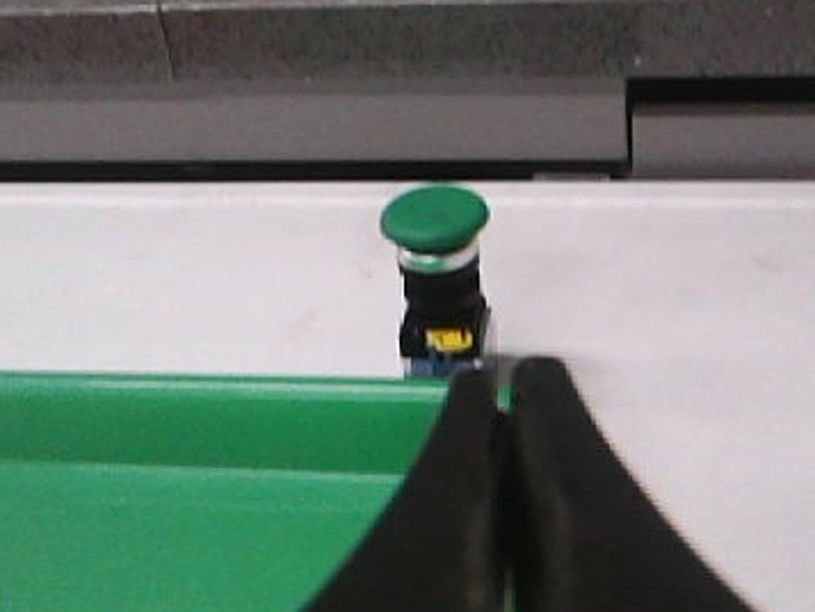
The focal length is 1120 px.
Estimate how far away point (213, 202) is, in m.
0.575
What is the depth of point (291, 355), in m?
0.455
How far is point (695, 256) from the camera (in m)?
0.499
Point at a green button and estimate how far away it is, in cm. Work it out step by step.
Position in the image: (441, 215)
Endpoints: (382, 219), (487, 219)
Size in the image = 487 − 382 = 105 px
Physical size ≈ 3.7 cm
Distance = focal length × physical size ÷ size in the image = 1120 × 3.7 ÷ 105 = 39.5 cm
